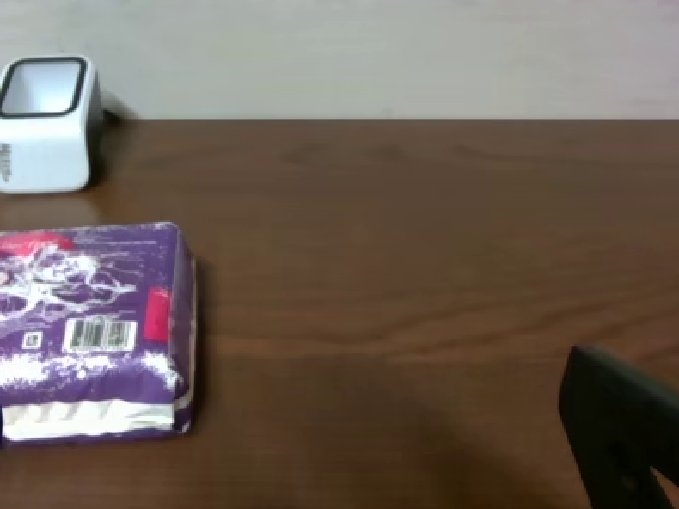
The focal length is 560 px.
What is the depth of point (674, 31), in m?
0.545
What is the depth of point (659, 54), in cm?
55.8
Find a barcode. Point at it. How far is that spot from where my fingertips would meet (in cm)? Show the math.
Where the fingertips would meet: at (265, 410), depth ≈ 9.5 cm
Barcode: at (93, 334), depth ≈ 25.5 cm
Ahead = object depth - fingertip depth = 25.5 - 9.5 = 16.0 cm
Right of the fingertips ≈ -7.9 cm
Down from the fingertips ≈ 2.4 cm
Distance = √(ahead² + right² + down²) = √(16.0² + (-7.9)² + 2.4²) = 18.0 cm
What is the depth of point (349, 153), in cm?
53.4
